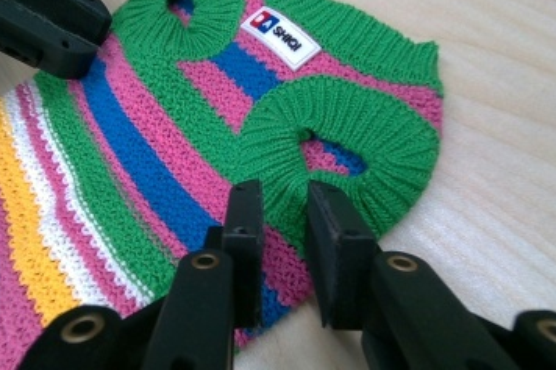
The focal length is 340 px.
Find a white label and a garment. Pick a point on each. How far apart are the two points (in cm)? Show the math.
White label: at (274, 30), depth ≈ 14.0 cm
Garment: at (75, 183), depth ≈ 12.6 cm
Gap across the image ≈ 9.8 cm
Depth gap = 14.0 − 12.6 = 1.4 cm
Total distance = √(gap across the image² + depth gap²) = √(9.8² + 1.4²) = 9.9 cm
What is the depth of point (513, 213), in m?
0.105
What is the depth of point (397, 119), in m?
0.096
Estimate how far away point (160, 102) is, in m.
0.129
